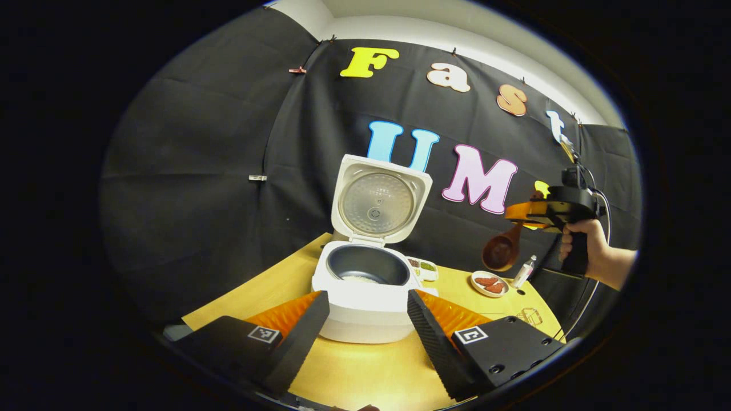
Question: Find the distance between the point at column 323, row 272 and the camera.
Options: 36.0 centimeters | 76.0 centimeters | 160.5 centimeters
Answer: 36.0 centimeters

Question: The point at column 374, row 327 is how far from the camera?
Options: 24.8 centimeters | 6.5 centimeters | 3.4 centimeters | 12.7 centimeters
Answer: 24.8 centimeters

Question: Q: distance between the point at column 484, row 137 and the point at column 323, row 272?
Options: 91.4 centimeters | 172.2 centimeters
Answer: 91.4 centimeters

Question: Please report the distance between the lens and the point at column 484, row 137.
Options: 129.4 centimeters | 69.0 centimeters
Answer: 69.0 centimeters

